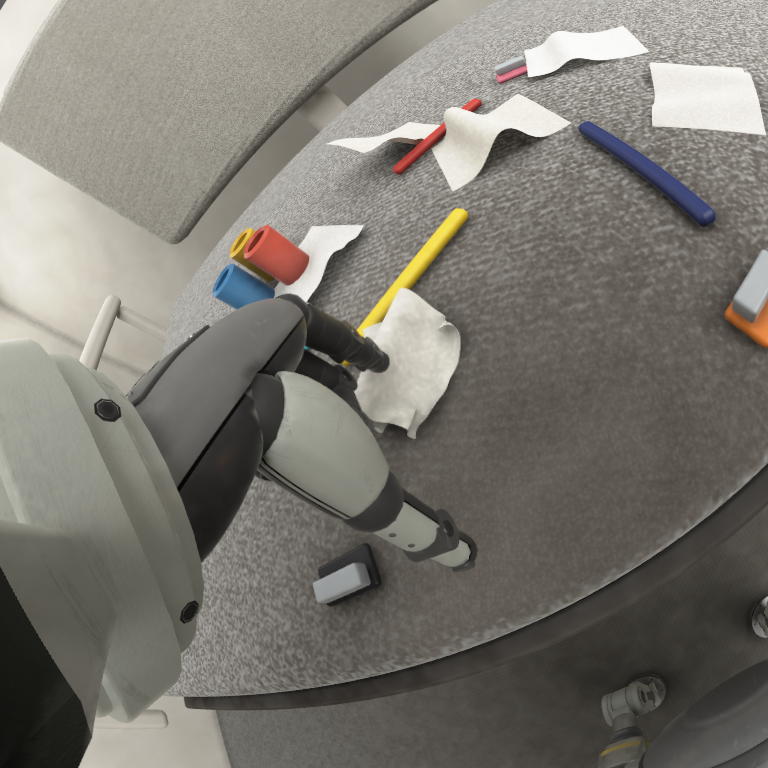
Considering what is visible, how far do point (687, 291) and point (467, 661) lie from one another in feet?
0.792

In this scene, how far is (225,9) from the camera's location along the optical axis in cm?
61.3

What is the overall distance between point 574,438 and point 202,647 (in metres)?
0.365

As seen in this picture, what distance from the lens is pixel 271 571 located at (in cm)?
25.0

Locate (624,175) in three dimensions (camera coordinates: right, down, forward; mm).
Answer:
(158, -137, 184)

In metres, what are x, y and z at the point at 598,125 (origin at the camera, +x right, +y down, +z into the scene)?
(0.167, -0.202, 0.210)

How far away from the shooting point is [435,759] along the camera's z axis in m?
0.649

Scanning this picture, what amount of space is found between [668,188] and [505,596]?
0.237 m

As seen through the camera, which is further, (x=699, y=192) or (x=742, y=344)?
(x=699, y=192)

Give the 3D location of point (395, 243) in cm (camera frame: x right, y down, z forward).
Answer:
(1.0, -12.0, 30.7)

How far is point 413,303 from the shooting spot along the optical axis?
0.753 ft

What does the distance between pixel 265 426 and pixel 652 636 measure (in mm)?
917

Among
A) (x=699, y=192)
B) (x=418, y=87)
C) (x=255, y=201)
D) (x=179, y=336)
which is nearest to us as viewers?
(x=699, y=192)

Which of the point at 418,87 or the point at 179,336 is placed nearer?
the point at 418,87

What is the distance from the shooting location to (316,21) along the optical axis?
0.725 metres

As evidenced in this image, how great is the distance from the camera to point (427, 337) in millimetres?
233

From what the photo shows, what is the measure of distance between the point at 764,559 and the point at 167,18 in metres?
1.992

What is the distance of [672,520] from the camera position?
0.381ft

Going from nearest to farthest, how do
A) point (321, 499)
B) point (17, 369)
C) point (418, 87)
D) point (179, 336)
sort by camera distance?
point (17, 369) < point (321, 499) < point (418, 87) < point (179, 336)

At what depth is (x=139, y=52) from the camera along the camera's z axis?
0.612m

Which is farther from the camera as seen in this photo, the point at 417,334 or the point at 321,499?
the point at 417,334

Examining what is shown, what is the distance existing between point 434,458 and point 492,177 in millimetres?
224

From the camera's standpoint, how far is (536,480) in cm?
16.2
